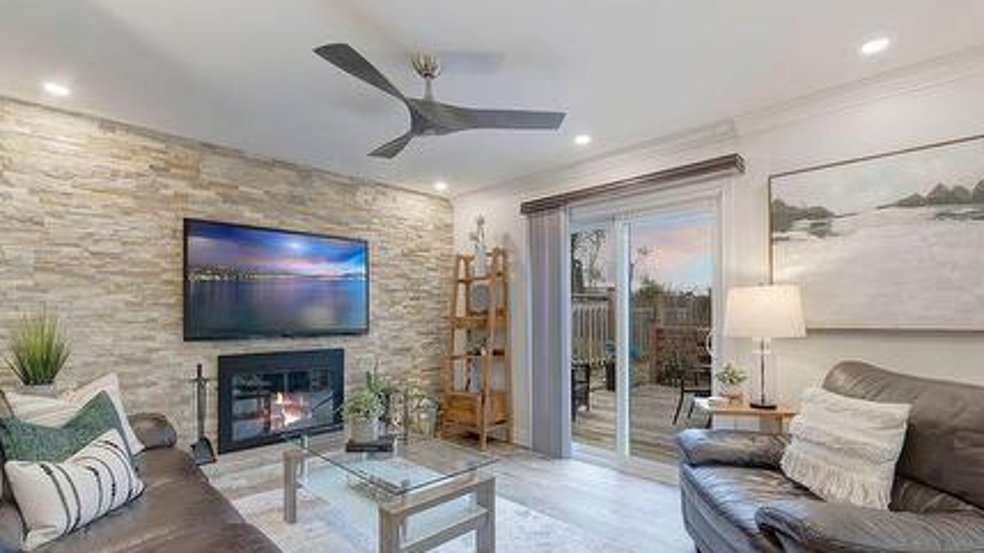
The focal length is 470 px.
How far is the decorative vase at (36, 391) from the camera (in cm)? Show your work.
Opposite edges: (21, 390), (57, 390)
True size ≈ 20.0 cm
Apparent size = 57 - 21 = 36 px
Distance = focal length · true size / apparent size = 470 · 20.0 / 36 = 261.1 cm
